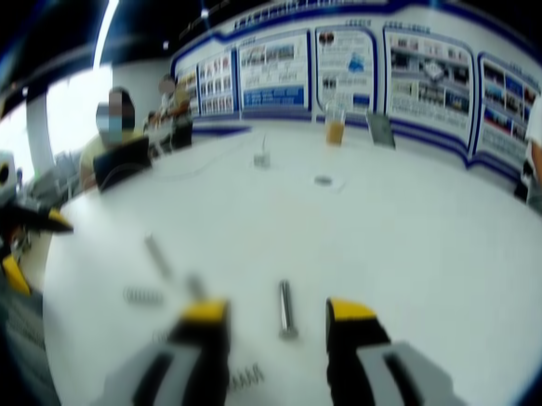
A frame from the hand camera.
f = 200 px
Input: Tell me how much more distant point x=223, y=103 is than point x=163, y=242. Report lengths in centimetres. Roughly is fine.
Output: Approximately 266 centimetres
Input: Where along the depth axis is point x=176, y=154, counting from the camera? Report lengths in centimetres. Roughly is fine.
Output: Approximately 74 centimetres
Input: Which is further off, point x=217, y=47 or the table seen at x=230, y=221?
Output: Point x=217, y=47
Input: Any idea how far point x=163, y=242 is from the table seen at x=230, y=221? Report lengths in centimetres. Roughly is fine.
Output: Approximately 11 centimetres
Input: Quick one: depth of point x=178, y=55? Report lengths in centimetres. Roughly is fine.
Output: Approximately 308 centimetres
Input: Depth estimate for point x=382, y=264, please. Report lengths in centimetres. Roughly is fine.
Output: Approximately 20 centimetres
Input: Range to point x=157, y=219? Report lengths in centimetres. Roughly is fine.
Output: Approximately 31 centimetres
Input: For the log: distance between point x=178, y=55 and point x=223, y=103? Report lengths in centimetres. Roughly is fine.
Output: Approximately 210 centimetres
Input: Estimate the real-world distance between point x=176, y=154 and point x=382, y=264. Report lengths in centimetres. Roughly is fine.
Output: Approximately 81 centimetres
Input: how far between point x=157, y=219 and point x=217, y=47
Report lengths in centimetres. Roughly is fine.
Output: Approximately 346 centimetres
